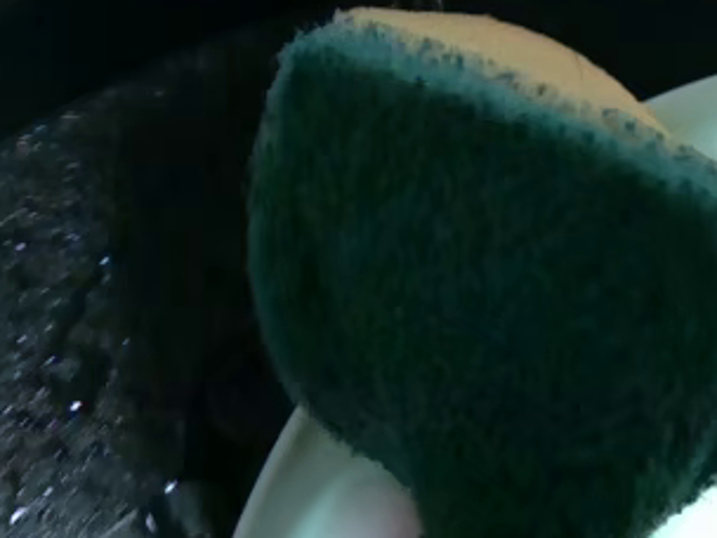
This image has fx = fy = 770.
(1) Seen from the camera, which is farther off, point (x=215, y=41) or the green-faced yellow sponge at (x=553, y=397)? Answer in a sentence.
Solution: Point (x=215, y=41) lies farther out.
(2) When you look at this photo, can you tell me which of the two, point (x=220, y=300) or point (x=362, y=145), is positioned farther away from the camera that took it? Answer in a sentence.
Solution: The more distant is point (x=220, y=300).
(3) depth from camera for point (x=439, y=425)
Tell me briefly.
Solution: 7.1 cm.
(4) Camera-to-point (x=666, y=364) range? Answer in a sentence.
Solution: It's roughly 6.4 cm from the lens.
